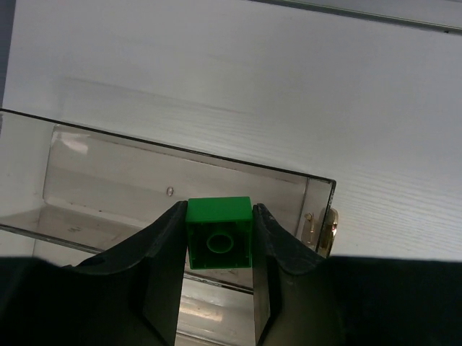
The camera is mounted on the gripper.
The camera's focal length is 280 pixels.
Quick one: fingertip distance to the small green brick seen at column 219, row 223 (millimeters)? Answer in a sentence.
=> Distance from the claw tips to the small green brick seen at column 219, row 223 is estimated at 20mm.
